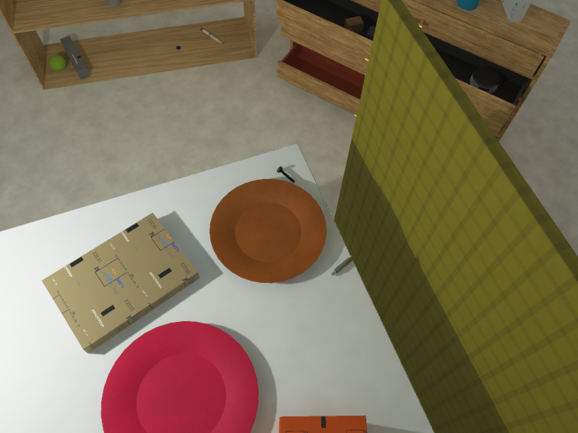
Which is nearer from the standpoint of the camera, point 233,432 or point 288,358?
point 233,432

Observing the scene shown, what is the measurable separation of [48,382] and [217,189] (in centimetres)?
45.8

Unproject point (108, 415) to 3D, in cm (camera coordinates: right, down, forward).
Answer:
(-29.0, 31.9, 85.5)

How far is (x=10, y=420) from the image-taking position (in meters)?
0.860

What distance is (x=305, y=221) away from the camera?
1.036m

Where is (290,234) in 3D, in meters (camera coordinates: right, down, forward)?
(0.003, 0.034, 1.028)

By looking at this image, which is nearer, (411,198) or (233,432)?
(233,432)

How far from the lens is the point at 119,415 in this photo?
85.8cm

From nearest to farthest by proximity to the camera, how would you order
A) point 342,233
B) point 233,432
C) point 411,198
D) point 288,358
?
point 233,432 → point 288,358 → point 411,198 → point 342,233

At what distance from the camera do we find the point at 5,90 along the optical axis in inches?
78.60

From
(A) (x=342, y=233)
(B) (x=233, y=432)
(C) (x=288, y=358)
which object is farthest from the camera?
(A) (x=342, y=233)

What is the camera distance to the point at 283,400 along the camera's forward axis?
88.6cm

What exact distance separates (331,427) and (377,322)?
0.725ft

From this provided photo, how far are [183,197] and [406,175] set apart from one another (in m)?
0.437

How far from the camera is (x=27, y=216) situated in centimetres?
175.0

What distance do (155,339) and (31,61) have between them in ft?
4.673

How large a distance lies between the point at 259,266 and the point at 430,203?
0.331 meters

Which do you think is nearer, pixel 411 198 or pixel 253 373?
pixel 253 373

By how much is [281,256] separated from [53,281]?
410 mm

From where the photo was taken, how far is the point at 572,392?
2.347 ft

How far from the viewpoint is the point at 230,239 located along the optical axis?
39.97 inches

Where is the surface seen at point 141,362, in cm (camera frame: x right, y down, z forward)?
(-24.8, 24.7, 90.0)

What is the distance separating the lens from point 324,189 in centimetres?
182.9
